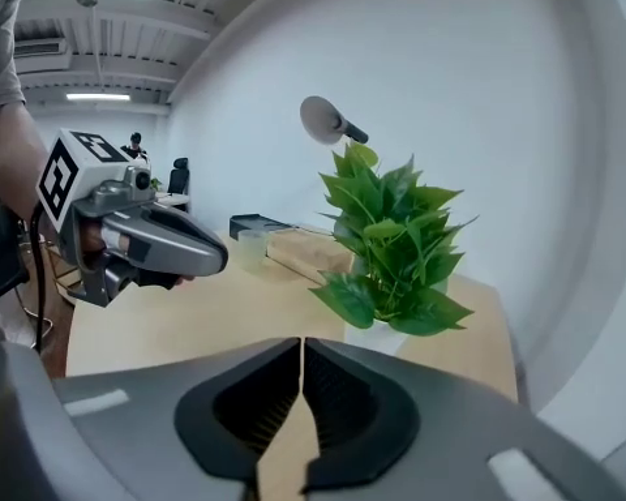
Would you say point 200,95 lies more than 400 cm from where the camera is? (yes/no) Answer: No.
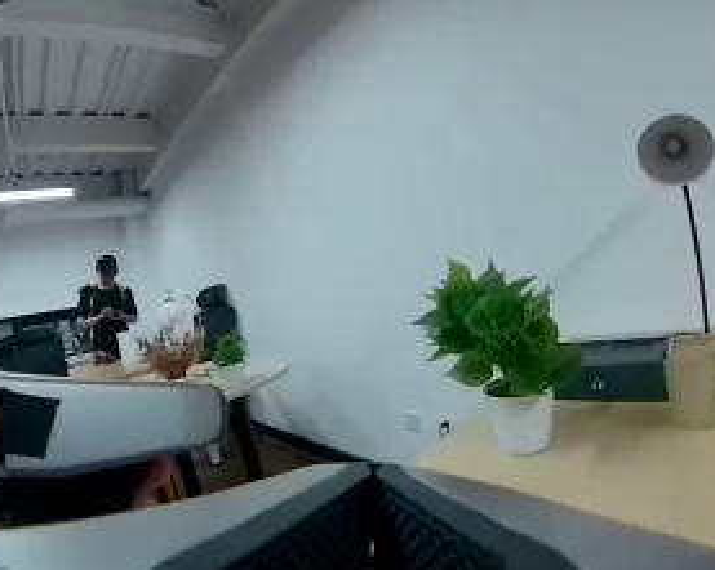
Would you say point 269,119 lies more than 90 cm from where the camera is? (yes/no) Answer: Yes.
